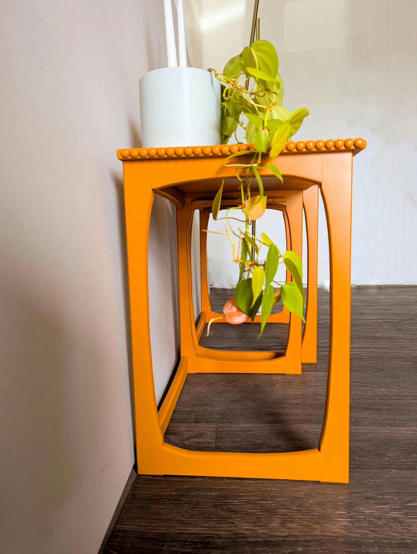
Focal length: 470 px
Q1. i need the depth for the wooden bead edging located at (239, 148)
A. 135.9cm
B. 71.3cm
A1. B

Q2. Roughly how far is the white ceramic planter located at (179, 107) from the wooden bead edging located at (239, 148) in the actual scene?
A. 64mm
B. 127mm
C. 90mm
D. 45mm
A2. B

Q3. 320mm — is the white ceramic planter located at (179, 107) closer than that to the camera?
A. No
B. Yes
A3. A

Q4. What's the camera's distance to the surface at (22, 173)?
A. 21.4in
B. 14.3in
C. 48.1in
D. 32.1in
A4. A

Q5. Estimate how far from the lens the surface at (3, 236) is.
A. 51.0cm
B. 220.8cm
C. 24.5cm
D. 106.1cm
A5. A

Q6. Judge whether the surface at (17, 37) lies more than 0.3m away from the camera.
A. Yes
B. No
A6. A

